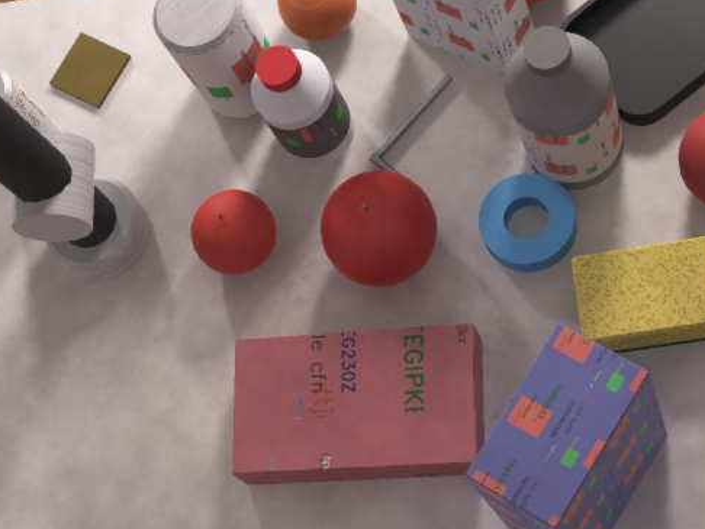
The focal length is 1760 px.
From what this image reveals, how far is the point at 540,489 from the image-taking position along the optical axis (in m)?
1.02

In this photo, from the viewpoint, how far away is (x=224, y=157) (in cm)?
132.6

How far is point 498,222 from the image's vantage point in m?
1.24

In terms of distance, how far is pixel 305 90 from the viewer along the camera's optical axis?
1.22m

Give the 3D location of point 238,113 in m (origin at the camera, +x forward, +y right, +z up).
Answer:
(1.321, -0.086, 0.114)

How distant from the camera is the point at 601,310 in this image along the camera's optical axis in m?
1.18

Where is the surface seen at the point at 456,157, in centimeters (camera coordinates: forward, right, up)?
(128.3, 7.6, 7.8)

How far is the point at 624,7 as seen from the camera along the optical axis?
1287mm

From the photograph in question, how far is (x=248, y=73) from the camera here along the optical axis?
1274mm

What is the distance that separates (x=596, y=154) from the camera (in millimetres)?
1205

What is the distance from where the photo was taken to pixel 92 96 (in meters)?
1.36

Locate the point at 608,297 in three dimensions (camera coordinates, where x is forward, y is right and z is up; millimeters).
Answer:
(1184, 172, -22)
